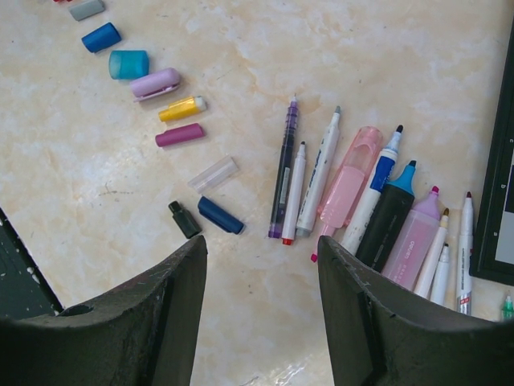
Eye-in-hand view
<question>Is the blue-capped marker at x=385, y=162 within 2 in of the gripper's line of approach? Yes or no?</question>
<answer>no</answer>
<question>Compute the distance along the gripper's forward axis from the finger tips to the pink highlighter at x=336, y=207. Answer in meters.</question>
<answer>0.089 m forward.</answer>
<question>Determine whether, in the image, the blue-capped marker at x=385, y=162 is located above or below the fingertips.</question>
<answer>The blue-capped marker at x=385, y=162 appears above the fingertips in the image.</answer>
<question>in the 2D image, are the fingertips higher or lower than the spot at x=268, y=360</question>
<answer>In the 2D image, the fingertips appear higher than the spot at x=268, y=360.</answer>
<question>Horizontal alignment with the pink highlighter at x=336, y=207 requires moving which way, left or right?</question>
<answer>That's right.</answer>
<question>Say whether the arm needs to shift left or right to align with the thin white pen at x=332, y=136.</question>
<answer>Right, that's it.</answer>
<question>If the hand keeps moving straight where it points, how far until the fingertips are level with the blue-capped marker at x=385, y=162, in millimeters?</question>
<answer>Close to 114 mm.</answer>
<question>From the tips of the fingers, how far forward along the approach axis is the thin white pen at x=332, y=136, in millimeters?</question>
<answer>About 139 mm along the axis.</answer>
